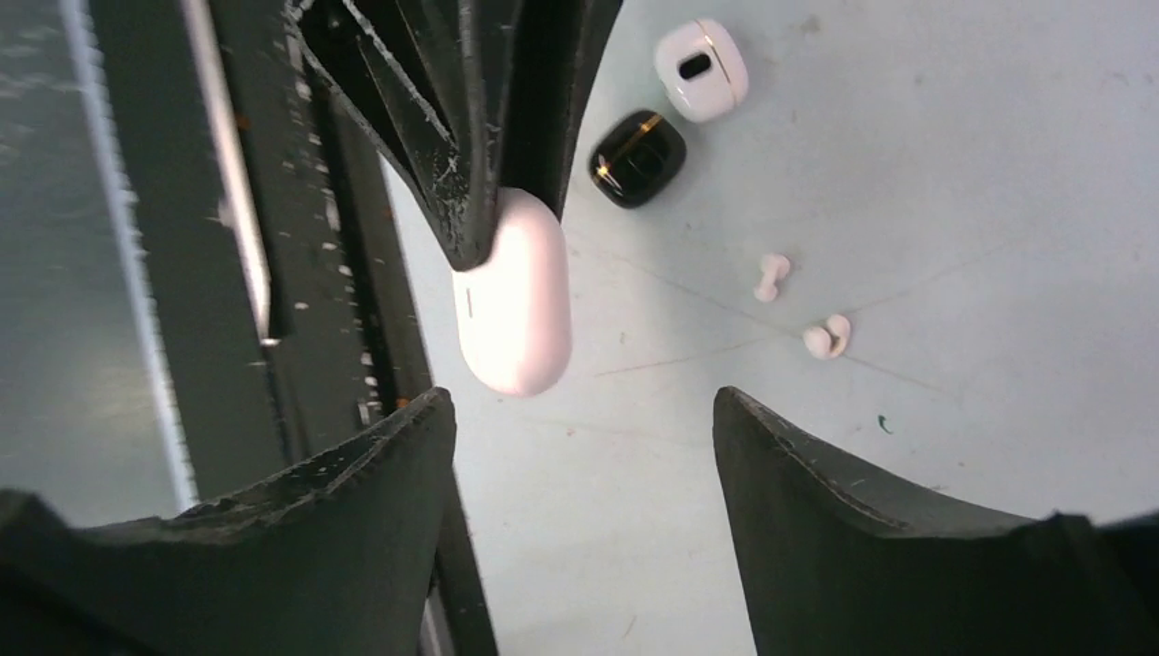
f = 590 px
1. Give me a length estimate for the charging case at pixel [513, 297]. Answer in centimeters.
6.4 centimeters
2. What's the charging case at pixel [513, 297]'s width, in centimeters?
3.5 centimeters
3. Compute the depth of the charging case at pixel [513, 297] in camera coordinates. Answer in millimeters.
174 millimeters
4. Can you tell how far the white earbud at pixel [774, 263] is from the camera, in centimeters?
32.8 centimeters
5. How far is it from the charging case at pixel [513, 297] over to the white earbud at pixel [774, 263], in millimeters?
202 millimeters
